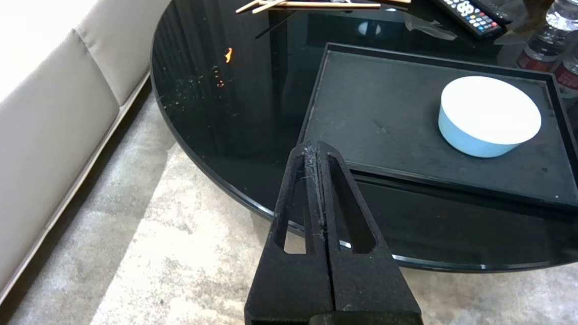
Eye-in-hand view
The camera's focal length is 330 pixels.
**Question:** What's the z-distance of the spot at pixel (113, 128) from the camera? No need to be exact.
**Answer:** approx. 90 cm

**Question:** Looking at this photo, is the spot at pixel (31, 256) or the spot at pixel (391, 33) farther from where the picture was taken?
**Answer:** the spot at pixel (31, 256)

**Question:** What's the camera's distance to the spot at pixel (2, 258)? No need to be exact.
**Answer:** approx. 63 cm

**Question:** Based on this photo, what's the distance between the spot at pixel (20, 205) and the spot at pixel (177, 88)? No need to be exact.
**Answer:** approx. 44 cm

